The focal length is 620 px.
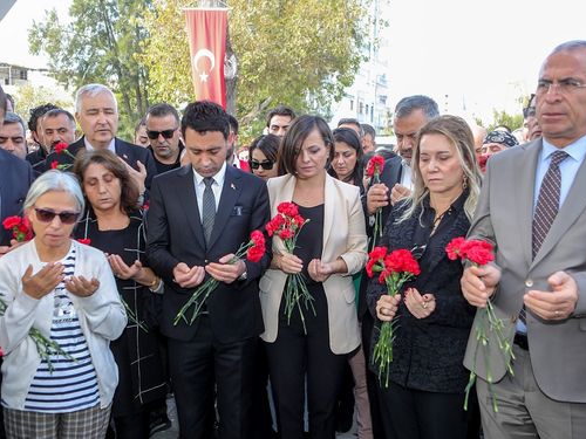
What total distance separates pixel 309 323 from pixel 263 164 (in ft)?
5.88

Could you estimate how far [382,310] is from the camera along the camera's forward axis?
346 cm

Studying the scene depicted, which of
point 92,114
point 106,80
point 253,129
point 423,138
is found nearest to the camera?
point 423,138

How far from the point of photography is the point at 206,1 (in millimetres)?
16916

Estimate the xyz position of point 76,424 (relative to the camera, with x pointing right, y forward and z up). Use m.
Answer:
(-1.19, 3.35, -1.13)

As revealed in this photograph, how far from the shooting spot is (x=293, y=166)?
433 cm

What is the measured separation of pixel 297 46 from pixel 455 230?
19.5m

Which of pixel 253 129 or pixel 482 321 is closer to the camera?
pixel 482 321

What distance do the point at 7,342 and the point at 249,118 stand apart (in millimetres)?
22456

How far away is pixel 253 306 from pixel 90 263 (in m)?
1.11

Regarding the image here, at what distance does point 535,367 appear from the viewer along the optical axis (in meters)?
2.89

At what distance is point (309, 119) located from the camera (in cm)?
437

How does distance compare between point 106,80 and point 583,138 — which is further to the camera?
point 106,80

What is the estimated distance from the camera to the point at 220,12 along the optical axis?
44.5ft

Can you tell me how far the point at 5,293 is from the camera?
327 cm

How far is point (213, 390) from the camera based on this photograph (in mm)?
4200

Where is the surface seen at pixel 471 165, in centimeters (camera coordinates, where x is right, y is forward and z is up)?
(104, 368, 32)

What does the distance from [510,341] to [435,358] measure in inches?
20.3

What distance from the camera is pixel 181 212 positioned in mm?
3954

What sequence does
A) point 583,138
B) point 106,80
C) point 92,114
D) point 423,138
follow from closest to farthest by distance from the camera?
point 583,138 < point 423,138 < point 92,114 < point 106,80

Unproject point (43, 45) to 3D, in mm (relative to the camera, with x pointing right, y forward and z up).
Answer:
(-15478, 37660, 10861)

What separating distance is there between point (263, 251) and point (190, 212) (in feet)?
1.86

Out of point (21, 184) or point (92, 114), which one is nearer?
point (21, 184)
